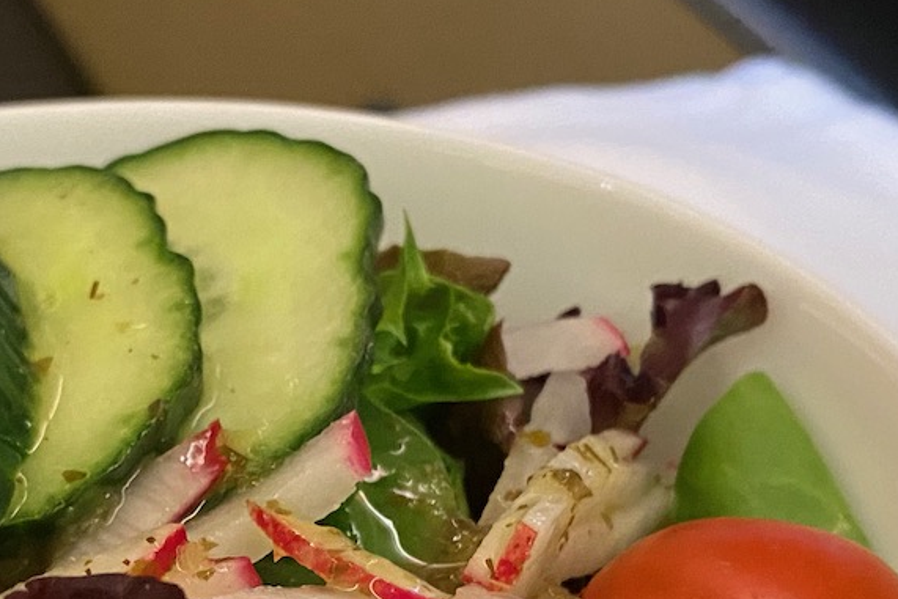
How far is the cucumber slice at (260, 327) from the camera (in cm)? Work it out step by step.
Edges: (170, 143), (275, 465)
Actual span ≈ 3.0 cm
Span in pixels = √((275 − 170)² + (465 − 143)²) = 339 px
Focal length ≈ 1770 px
Depth = focal length × actual span ÷ span in pixels = 1770 × 3.0 ÷ 339 = 15.7 cm
